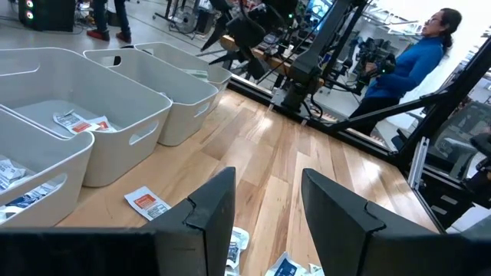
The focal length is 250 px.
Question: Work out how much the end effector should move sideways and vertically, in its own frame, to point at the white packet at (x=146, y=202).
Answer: Left 127mm and down 109mm

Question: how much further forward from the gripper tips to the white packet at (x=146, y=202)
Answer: Roughly 146mm

